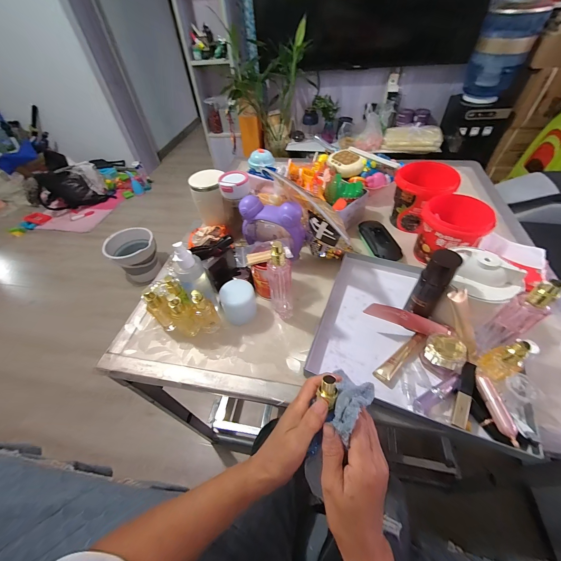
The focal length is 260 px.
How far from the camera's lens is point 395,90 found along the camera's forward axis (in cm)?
154.4

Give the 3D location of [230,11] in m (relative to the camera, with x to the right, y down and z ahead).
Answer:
(-0.249, -1.341, 1.281)

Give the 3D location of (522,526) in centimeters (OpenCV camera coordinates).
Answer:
(67.0, 68.0, 71.0)

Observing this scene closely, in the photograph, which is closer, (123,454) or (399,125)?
(123,454)

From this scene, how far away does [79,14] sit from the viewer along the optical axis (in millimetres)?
1451

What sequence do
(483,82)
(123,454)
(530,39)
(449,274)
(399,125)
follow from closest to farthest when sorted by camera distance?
(449,274) < (123,454) < (530,39) < (483,82) < (399,125)

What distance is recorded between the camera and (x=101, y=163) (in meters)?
2.21

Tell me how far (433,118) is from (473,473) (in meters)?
1.86

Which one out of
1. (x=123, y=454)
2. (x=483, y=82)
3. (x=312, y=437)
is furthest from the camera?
(x=483, y=82)

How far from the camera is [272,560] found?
407 mm

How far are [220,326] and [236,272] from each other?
0.13 meters

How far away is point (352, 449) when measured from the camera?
0.25 m

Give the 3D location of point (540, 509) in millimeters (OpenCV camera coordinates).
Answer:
(744, 655, 734)

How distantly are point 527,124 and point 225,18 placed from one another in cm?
169.9

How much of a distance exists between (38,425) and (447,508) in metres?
1.59

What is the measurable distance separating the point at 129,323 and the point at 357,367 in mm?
445

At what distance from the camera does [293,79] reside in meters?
1.40

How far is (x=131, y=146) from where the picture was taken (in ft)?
6.98

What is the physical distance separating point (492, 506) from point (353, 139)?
5.857ft

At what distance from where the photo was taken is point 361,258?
574 mm

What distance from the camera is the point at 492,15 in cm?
118.0

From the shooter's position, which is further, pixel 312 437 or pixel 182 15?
pixel 182 15

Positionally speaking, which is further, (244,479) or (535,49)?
(535,49)
